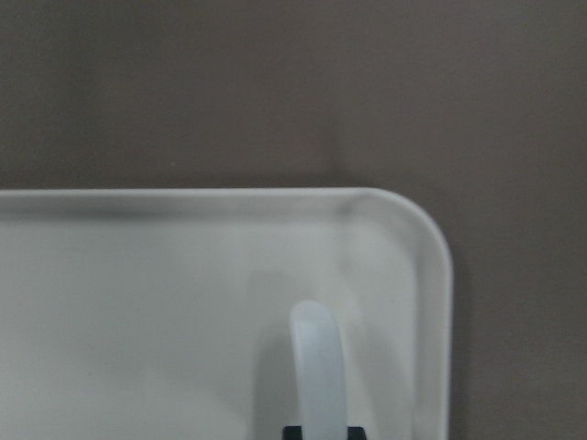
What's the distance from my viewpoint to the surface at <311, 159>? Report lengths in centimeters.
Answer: roughly 17.8 centimeters
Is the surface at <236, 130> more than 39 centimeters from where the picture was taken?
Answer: no
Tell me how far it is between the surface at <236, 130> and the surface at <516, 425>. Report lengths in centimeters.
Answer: roughly 17.0 centimeters
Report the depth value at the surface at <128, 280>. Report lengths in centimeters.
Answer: roughly 17.6 centimeters
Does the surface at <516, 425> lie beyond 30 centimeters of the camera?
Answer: no
